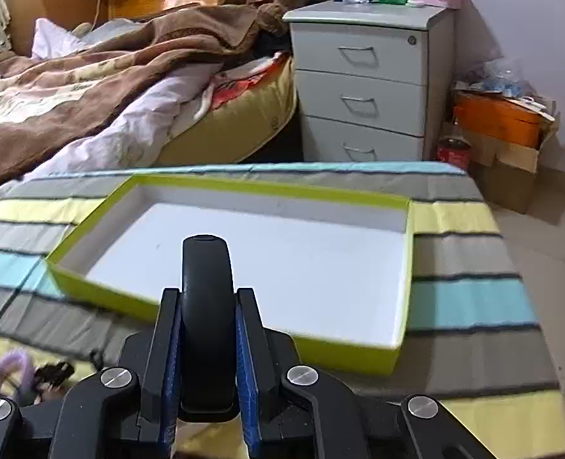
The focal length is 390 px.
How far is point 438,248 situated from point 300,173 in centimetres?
17.6

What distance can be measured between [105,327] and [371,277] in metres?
0.208

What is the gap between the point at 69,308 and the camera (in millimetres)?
285

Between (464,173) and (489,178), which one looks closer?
(464,173)

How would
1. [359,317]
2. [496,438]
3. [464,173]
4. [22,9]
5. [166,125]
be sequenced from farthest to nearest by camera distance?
[22,9] > [166,125] > [464,173] > [359,317] > [496,438]

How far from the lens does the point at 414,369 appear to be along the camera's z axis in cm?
23.4

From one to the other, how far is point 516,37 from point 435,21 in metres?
0.434

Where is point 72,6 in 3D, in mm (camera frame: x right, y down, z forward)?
(-1133, -1263, 1720)

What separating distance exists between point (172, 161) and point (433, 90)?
0.706m

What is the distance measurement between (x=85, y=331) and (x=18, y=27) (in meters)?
2.624

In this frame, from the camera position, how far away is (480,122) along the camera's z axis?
3.429ft

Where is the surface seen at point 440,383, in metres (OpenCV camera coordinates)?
(0.104, 0.097, 0.223)

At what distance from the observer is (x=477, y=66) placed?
1.126 meters

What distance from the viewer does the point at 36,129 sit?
753mm

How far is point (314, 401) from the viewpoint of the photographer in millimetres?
75

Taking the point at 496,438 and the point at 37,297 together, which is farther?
the point at 37,297

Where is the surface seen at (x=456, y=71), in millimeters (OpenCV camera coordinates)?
(615, -514, 1173)

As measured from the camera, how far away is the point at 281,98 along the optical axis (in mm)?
1077

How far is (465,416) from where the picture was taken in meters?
0.202

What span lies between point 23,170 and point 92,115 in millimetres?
268

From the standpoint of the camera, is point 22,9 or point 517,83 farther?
point 22,9

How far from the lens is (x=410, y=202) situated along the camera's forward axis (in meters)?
0.319

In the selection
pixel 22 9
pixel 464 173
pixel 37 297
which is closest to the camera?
pixel 37 297
